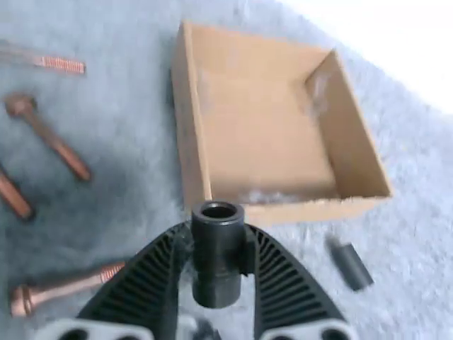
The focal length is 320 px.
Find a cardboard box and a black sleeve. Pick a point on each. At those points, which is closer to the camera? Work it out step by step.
Cardboard box: pixel (268, 135), depth ≈ 29.5 cm
Black sleeve: pixel (217, 272), depth ≈ 11.4 cm
Compare the depths: 11.4 < 29.5
Closer to the camera: black sleeve
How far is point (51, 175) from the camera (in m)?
0.213
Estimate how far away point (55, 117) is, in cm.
23.1
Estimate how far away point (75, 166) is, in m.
0.217
